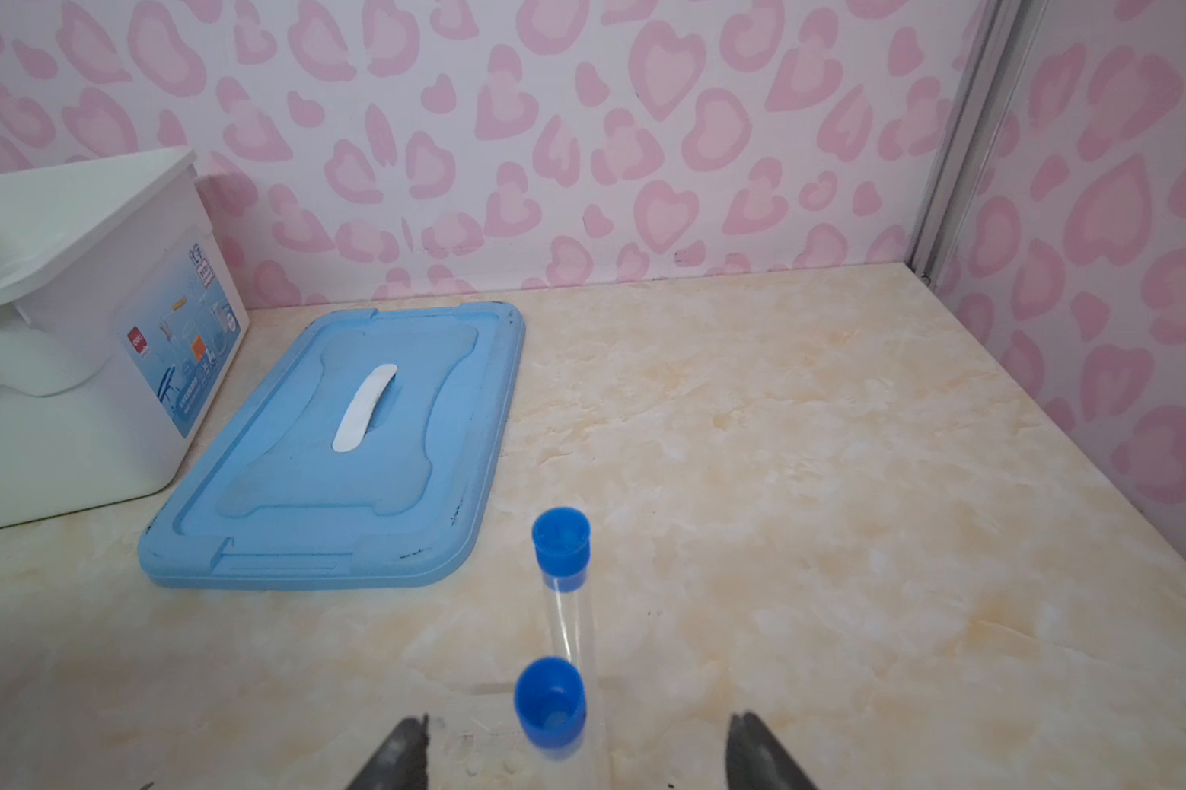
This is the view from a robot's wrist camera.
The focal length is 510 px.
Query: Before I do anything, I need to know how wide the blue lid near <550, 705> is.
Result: It measures about 0.6 in.
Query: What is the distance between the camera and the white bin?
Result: The depth is 12.4 in.
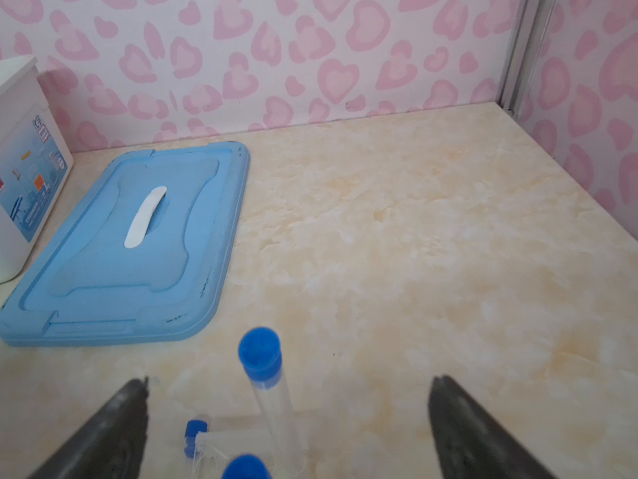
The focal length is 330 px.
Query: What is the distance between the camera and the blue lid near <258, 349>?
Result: The depth is 5.0 in.
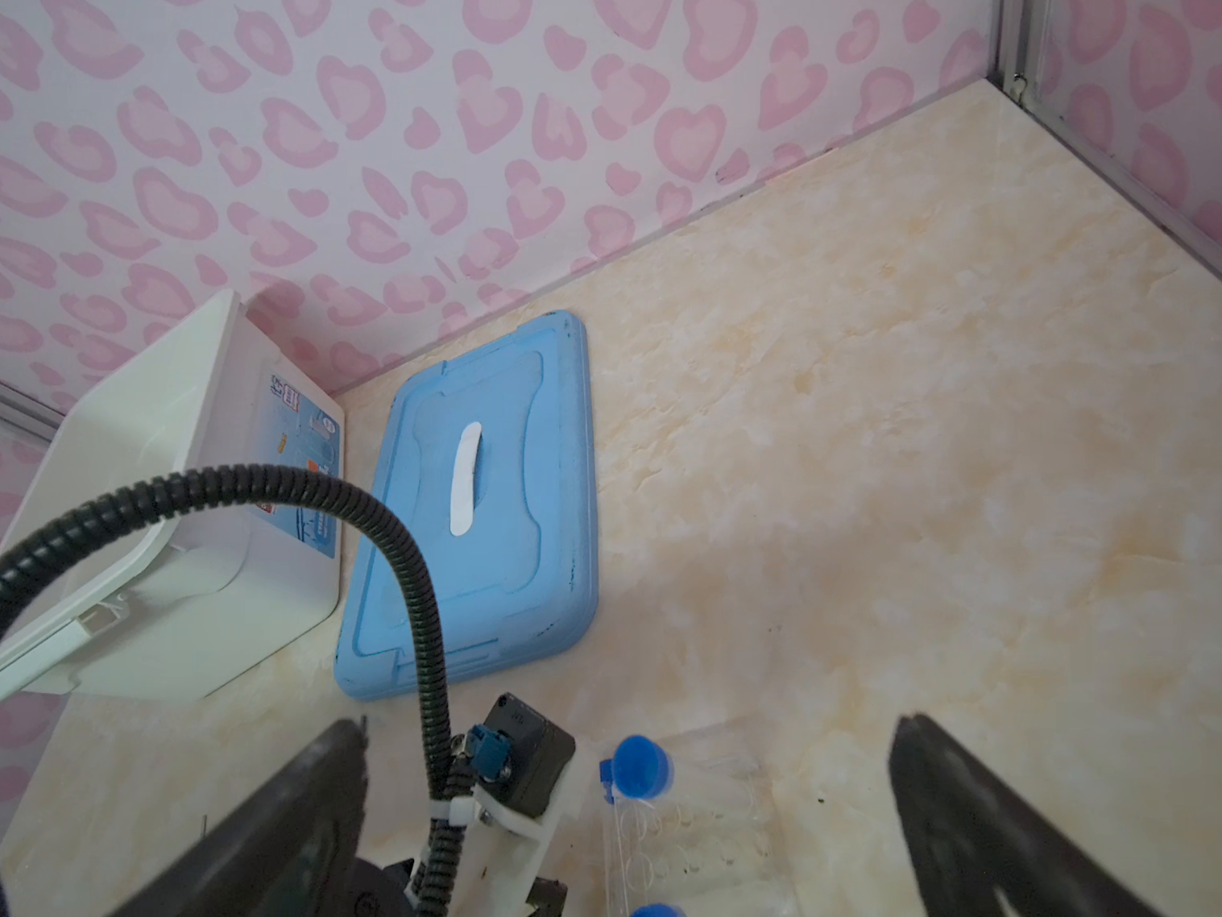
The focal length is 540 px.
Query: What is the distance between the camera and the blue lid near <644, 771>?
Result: The depth is 6.7 in.
